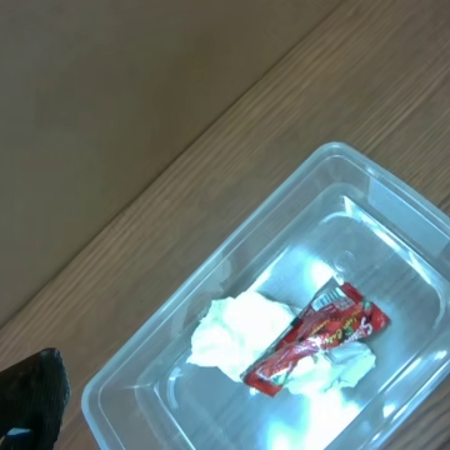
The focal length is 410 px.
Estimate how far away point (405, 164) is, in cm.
43.3
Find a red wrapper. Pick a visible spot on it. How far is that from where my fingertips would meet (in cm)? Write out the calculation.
Where the fingertips would meet: at (258, 371), depth ~ 9.5 cm
Red wrapper: at (341, 318), depth ~ 36.2 cm
Ahead = object depth - fingertip depth = 36.2 - 9.5 = 26.7 cm
Right of the fingertips ~ 7.4 cm
Down from the fingertips ~ 5.0 cm
Distance = sqrt(ahead**2 + right**2 + down**2) = sqrt(26.7**2 + 7.4**2 + 5.0**2) = 28.2 cm
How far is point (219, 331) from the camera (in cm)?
39.2
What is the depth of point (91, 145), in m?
0.406
